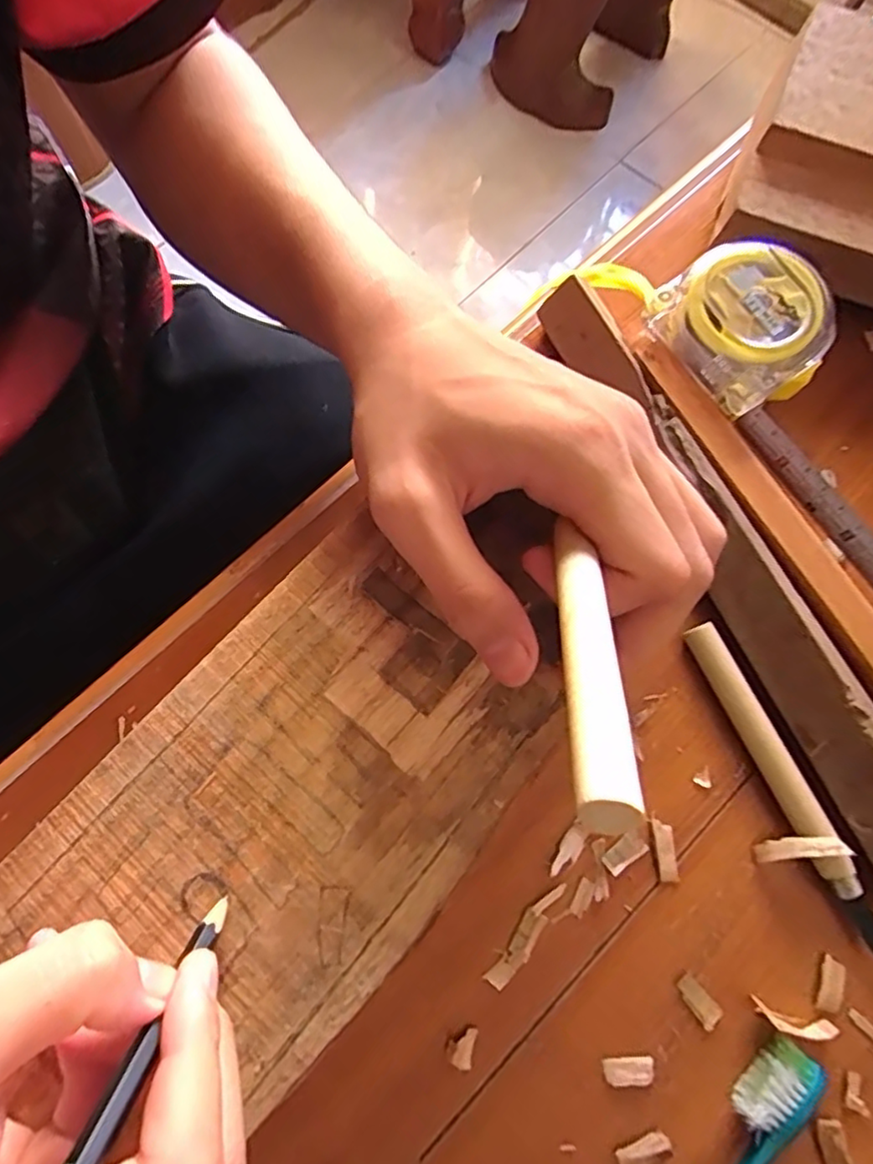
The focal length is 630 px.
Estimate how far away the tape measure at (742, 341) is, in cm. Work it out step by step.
Endpoints: (696, 260), (806, 383)
Physical size ~ 7.4 cm
Size in the image = sqrt((806 - 696)**2 + (383 - 260)**2) = 165 px
Distance from the camera = focal length * physical size / size in the image = 630 * 7.4 / 165 = 28.3 cm
